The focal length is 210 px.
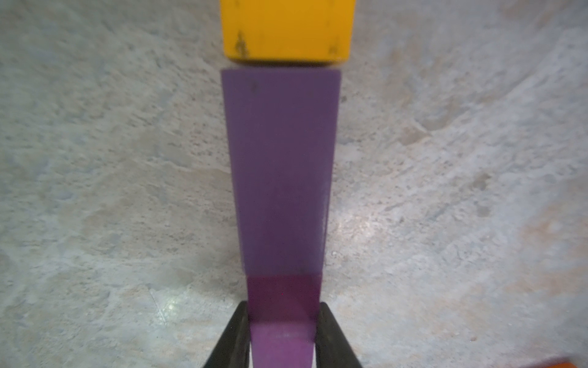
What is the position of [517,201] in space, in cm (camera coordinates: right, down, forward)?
(9.0, 0.3, 8.0)

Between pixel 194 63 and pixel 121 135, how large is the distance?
0.033 meters

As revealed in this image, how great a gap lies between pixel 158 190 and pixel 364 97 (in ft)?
0.248

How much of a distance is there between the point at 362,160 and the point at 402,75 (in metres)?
0.026

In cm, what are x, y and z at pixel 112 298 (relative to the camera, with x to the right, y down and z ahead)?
(-8.0, 4.5, 9.5)

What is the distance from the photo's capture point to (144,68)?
5.9cm

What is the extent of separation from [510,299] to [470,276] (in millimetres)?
30

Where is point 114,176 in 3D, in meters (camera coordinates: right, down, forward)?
(-0.059, -0.006, 0.071)

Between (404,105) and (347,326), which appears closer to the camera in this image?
(404,105)

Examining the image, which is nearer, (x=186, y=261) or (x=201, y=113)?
(x=201, y=113)

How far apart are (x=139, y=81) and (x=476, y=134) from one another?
0.108 metres

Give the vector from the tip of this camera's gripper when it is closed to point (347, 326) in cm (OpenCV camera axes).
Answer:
(3.1, 1.3, 1.0)

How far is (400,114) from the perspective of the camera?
0.216 ft

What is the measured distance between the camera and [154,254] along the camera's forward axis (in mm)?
85

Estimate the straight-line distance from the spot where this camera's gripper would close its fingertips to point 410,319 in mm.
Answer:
65

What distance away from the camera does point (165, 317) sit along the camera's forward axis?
10.0cm

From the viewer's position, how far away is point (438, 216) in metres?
0.081

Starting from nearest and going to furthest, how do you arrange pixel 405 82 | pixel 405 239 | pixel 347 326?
pixel 405 82, pixel 405 239, pixel 347 326

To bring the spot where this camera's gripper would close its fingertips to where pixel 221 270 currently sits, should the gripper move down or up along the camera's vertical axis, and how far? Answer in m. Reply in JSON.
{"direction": "up", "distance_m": 0.019}

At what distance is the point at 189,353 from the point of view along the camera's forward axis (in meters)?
0.112

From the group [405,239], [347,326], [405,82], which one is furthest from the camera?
[347,326]

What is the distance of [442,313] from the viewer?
0.341 feet

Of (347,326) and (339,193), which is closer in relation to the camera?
(339,193)

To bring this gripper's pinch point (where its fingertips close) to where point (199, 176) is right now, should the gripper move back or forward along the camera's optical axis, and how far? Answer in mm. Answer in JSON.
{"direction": "back", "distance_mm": 23}

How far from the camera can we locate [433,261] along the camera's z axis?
90mm

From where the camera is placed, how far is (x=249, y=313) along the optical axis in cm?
8.1

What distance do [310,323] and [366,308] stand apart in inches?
1.34
